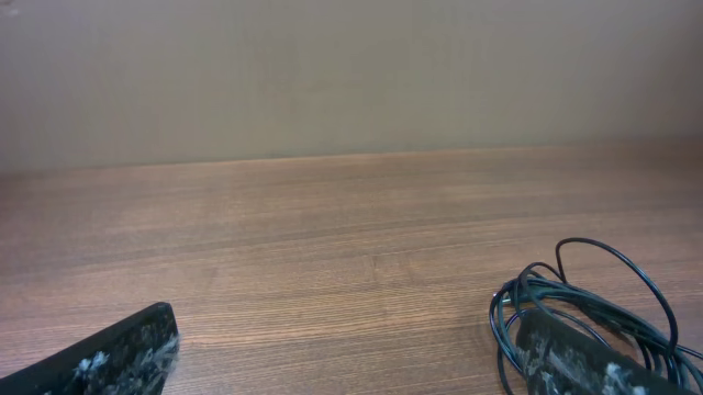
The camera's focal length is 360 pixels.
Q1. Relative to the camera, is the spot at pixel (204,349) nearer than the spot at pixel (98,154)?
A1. yes

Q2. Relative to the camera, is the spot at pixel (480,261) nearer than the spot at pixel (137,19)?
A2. yes

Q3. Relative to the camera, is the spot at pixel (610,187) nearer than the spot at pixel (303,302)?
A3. no

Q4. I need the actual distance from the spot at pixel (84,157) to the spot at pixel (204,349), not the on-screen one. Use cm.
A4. The 3D distance between the spot at pixel (84,157) and the spot at pixel (204,349) comes to 47.7 centimeters.

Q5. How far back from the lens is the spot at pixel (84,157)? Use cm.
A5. The spot at pixel (84,157) is at a depth of 58.2 centimeters.

